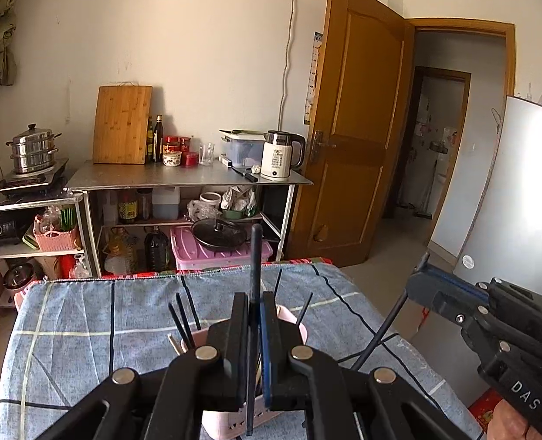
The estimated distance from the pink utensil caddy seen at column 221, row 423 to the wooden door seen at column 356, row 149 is 5.2 feet.
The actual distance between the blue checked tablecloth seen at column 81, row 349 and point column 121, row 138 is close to 4.0 feet.
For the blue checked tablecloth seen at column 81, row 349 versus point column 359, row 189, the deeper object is point column 359, row 189.
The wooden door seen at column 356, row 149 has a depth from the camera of 5.1 feet.
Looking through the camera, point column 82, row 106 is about 3.6 feet away.
